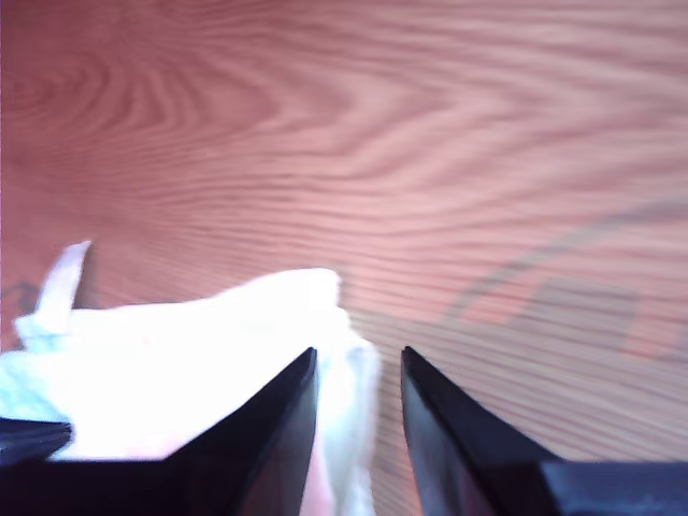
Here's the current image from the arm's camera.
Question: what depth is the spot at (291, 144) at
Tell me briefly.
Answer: It's 17.7 cm away.

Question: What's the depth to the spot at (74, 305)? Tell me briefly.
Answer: Roughly 26.9 cm from the viewpoint.

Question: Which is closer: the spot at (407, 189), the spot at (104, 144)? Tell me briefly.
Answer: It's the spot at (407, 189).

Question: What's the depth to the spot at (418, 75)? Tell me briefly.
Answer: The spot at (418, 75) sits about 14.7 cm away.

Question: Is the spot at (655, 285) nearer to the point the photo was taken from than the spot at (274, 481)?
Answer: No.

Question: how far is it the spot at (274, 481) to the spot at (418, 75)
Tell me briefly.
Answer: Best guess: 11.8 cm.

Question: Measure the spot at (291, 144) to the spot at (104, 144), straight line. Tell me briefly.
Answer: 13.6 cm or so.

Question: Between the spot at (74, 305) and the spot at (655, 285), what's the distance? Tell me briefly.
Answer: Roughly 27.2 cm in a straight line.

